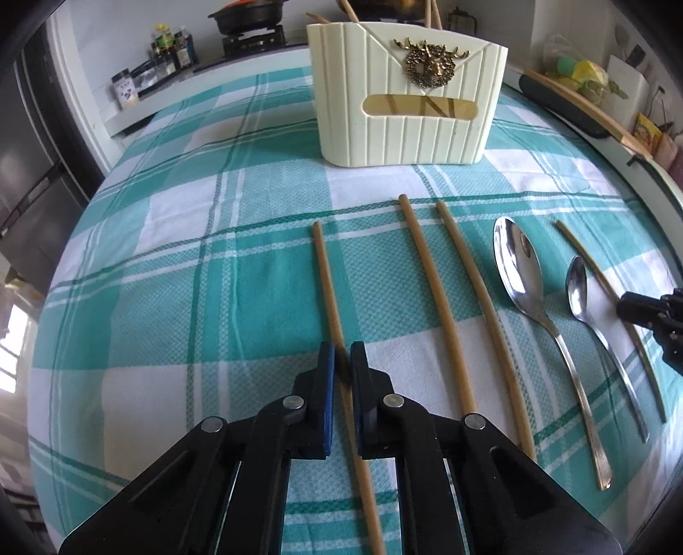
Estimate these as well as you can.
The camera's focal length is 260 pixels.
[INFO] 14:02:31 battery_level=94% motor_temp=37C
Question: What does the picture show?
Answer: A black gripper reaches over a table with a teal and white checked cloth, where chopsticks and two spoons lie in front of a cream utensil holder.

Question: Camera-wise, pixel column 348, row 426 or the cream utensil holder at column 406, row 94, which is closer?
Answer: Weighing pixel column 348, row 426 against the cream utensil holder at column 406, row 94 for camera distance, the nearer is pixel column 348, row 426.

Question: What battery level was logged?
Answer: The logged battery level was 94%.

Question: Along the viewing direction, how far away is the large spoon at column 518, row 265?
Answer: From the lens, the large spoon at column 518, row 265 is about 13.0 centimeters away.

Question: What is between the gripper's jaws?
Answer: It is a wooden chopstick.

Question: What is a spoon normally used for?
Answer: A spoon is normally used for eating, stirring or serving food.

